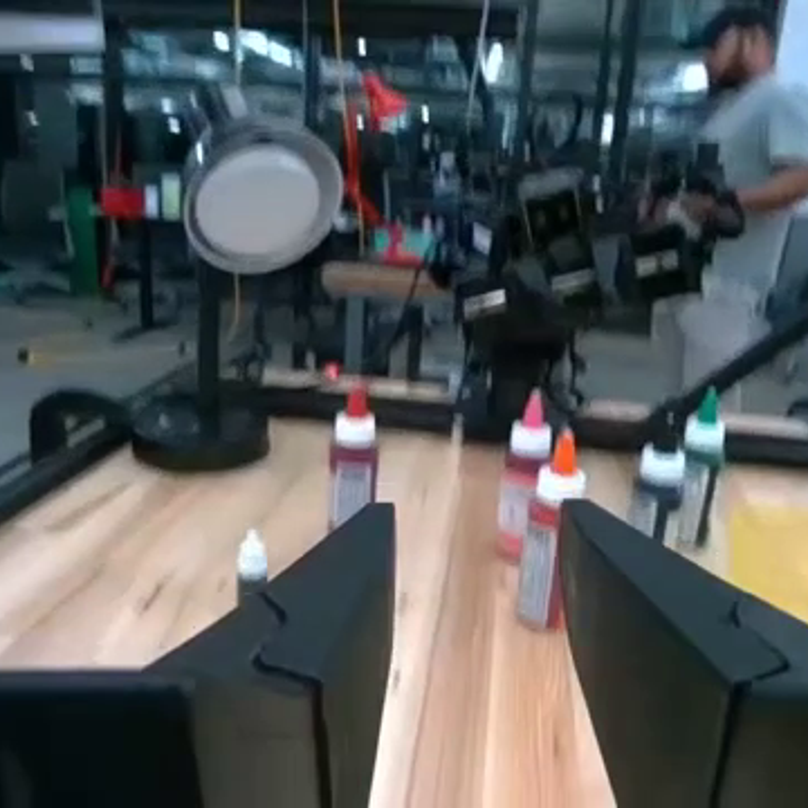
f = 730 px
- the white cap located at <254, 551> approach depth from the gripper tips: 28.9 centimetres
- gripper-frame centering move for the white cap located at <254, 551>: left: 11.0 centimetres; down: 17.6 centimetres
